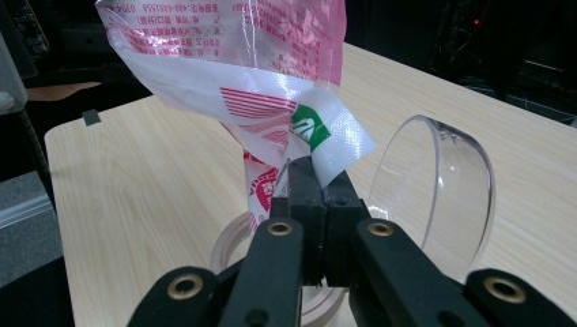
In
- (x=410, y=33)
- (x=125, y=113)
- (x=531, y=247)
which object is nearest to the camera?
(x=531, y=247)

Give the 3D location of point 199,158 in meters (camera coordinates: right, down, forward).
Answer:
(-0.113, -0.007, 0.380)

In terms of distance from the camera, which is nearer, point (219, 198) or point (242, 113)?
point (242, 113)

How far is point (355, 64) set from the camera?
579 mm

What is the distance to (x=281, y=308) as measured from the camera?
5.0cm

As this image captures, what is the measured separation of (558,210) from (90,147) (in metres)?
0.564

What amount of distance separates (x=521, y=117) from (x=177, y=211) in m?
0.486

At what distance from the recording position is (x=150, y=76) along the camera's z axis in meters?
0.111

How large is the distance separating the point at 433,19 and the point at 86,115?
1.483 metres

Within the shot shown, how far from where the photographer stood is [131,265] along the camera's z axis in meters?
0.270

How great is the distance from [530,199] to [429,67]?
149.3cm

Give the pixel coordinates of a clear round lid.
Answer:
(436,190)

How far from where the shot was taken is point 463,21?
1.693 metres

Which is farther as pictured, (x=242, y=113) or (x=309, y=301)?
(x=309, y=301)

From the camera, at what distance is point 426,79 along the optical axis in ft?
1.711

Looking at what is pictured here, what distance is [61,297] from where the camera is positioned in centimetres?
35.2

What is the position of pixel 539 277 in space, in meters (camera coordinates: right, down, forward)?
(0.213, 0.095, 0.248)

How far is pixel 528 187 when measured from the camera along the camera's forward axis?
1.062 ft
